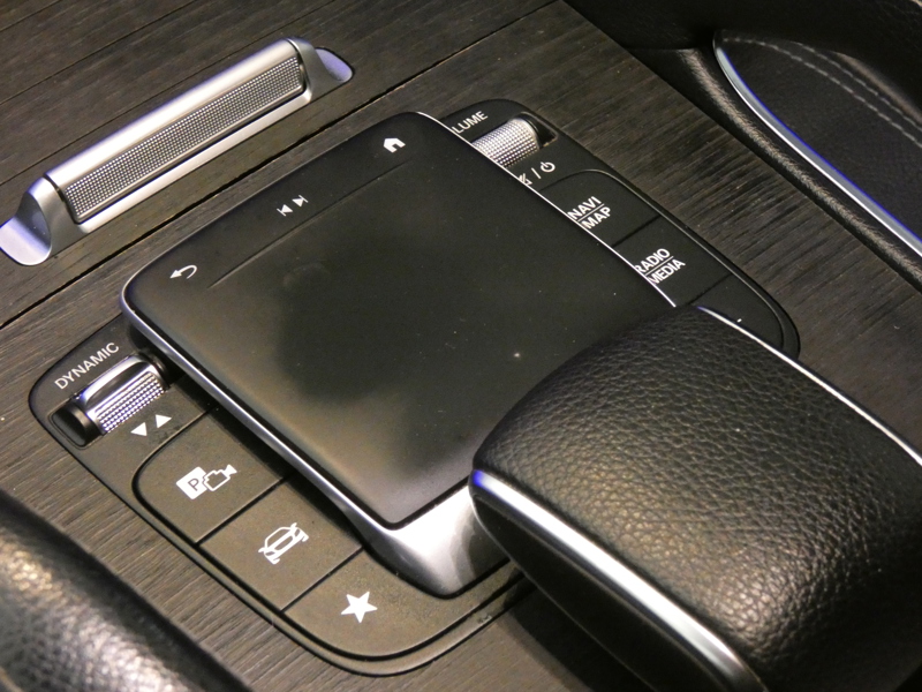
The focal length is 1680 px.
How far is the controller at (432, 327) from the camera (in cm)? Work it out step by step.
Edge pixels: (171, 250), (502, 560)
Real size: about 9.7 cm
Size in pixels = sqrt((502 - 171)^2 + (560 - 250)^2) = 453 px
Distance = focal length * real size / size in pixels = 1680 * 9.7 / 453 = 36.0 cm
